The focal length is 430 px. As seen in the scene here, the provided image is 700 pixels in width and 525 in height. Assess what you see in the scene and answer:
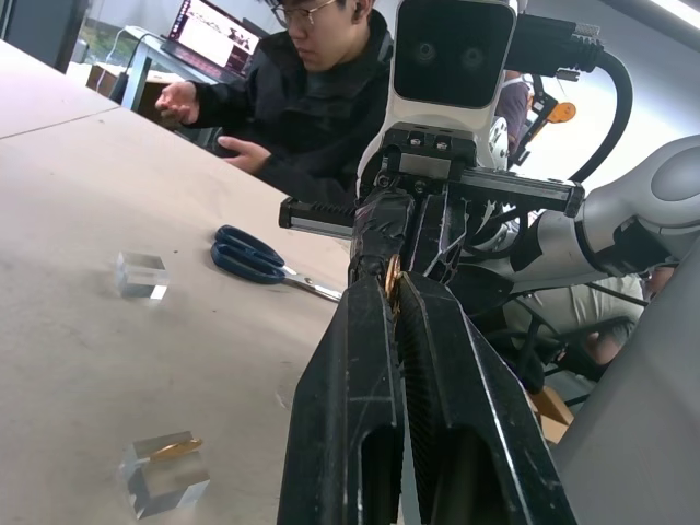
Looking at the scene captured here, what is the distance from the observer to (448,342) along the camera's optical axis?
0.07 metres

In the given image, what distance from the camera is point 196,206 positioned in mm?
468

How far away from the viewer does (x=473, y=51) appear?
0.470ft

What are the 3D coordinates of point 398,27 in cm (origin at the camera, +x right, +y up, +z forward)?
(1.6, 7.8, 14.3)

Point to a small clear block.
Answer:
(163, 476)

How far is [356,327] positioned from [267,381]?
238mm

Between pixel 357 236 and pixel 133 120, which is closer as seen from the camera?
pixel 357 236

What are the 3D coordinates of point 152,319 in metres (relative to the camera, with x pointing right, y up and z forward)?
(-0.132, -0.039, 0.284)

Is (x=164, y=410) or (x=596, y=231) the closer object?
(x=164, y=410)

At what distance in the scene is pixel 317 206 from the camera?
18.0 cm

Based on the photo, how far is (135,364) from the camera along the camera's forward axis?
0.24 metres

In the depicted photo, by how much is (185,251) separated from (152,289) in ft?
0.27

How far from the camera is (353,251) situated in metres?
0.12

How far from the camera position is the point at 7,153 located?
0.35m

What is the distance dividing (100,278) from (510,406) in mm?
300

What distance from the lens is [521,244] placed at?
12.99 inches

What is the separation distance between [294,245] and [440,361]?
0.47 m

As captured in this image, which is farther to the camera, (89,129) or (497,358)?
(89,129)
